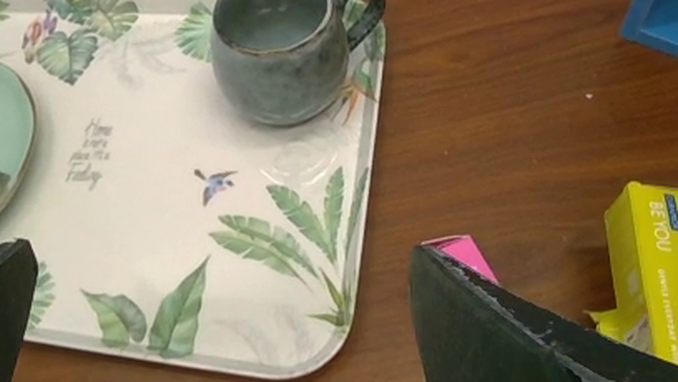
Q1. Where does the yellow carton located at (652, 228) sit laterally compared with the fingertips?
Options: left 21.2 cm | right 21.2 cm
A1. right 21.2 cm

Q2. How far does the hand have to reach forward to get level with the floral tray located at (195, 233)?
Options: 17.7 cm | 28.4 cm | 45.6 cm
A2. 17.7 cm

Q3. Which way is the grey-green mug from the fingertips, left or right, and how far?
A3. right 1.4 cm

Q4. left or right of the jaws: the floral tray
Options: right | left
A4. left

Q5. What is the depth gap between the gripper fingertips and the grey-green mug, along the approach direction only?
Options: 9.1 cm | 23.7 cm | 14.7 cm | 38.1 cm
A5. 23.7 cm

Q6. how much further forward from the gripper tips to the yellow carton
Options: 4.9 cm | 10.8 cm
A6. 10.8 cm

